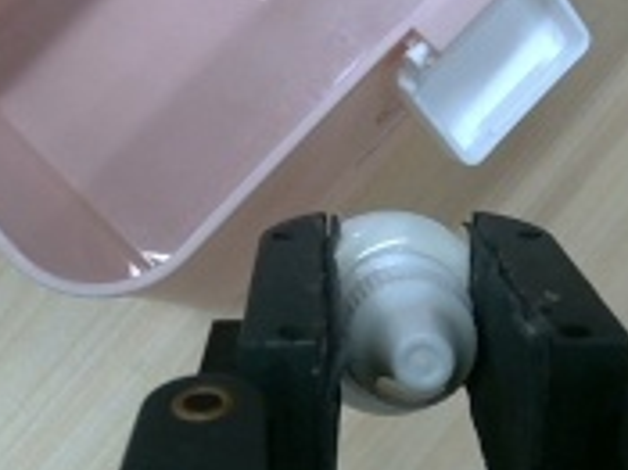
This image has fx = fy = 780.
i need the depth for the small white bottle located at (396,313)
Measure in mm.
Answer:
87
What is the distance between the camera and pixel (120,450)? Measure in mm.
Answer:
280
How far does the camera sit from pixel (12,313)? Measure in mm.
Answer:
289
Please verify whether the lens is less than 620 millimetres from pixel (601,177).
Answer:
Yes.
